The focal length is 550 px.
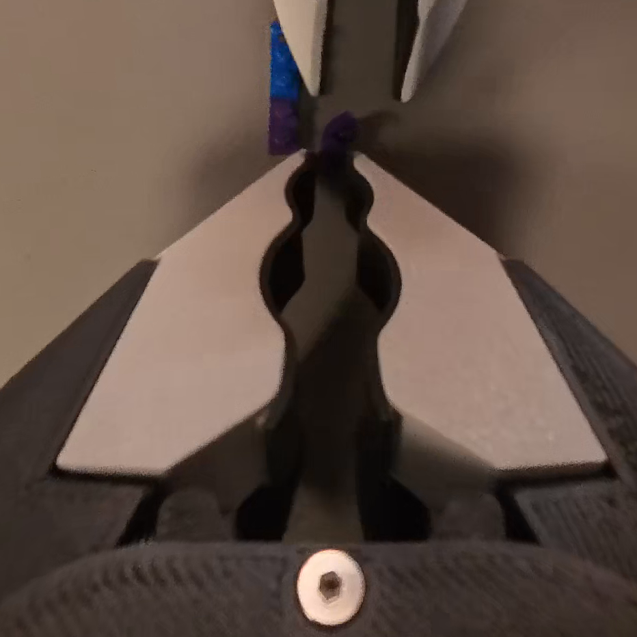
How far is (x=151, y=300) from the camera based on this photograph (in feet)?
0.292

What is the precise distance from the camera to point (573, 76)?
6.24 inches

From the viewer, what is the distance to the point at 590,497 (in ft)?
0.216

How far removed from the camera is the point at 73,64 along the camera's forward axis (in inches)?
5.75

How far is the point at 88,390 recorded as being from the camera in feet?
0.253

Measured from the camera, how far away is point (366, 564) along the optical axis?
0.188 feet

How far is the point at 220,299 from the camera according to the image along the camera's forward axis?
3.50 inches

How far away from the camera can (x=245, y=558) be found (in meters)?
0.058

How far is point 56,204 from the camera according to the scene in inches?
5.65
